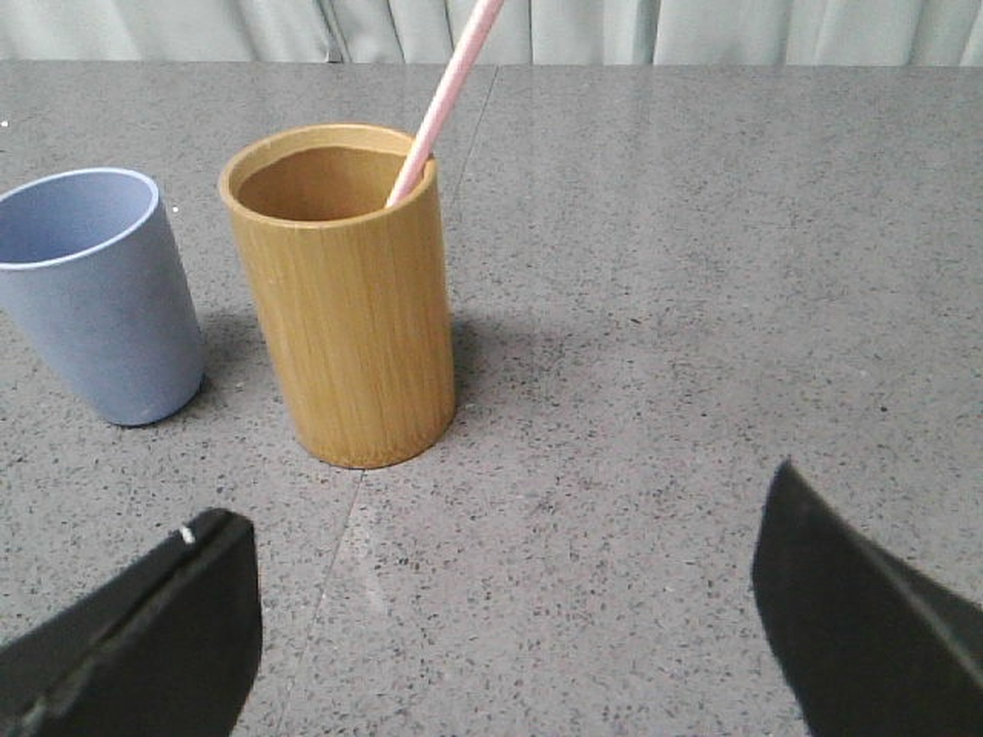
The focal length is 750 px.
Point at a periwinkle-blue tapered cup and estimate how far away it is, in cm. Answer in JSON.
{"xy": [97, 294], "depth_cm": 31.0}
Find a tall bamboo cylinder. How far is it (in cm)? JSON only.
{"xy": [350, 300], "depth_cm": 28.3}
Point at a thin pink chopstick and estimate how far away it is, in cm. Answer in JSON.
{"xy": [447, 100], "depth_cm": 28.5}
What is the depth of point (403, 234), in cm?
27.8
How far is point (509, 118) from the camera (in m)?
0.61
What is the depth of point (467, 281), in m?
0.45
